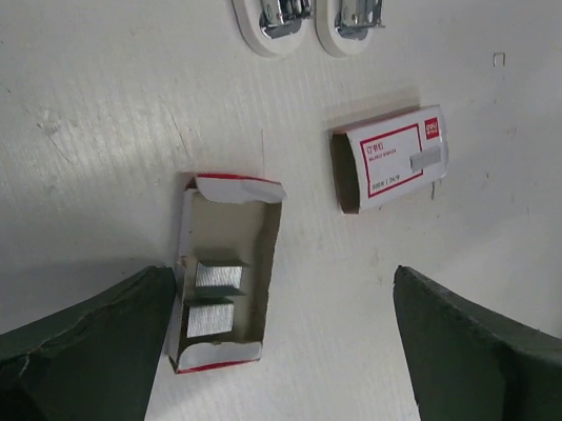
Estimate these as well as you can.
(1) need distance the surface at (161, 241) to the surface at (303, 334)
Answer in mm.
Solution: Straight line: 88 mm.
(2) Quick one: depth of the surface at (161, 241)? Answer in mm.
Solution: It's roughly 151 mm from the lens.
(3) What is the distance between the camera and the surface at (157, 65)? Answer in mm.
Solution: Somewhere near 141 mm.
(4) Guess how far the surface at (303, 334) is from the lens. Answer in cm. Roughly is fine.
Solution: About 20 cm from the camera.
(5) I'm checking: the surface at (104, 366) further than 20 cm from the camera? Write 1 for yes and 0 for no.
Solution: 0
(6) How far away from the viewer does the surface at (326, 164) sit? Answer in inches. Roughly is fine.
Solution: I'd say 8 in.
